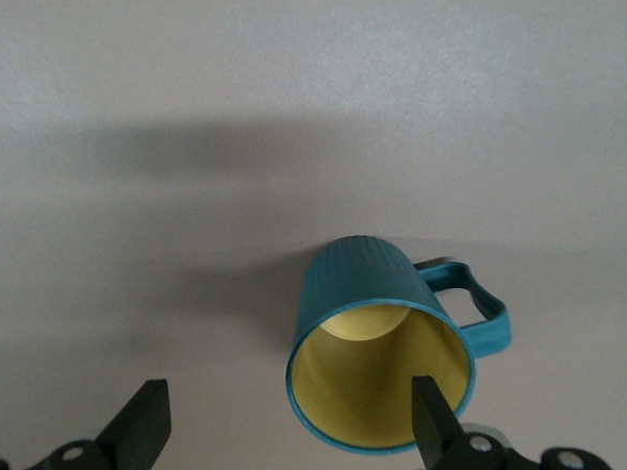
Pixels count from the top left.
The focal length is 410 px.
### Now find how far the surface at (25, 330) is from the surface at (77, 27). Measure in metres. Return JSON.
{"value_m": 0.197}

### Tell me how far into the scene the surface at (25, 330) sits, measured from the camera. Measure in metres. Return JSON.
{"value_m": 0.278}

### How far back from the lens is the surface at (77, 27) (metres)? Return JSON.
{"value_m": 0.221}

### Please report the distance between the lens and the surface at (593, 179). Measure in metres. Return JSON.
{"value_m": 0.241}

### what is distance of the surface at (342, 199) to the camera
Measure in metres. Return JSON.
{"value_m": 0.247}

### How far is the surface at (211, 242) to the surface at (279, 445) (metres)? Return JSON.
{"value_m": 0.163}

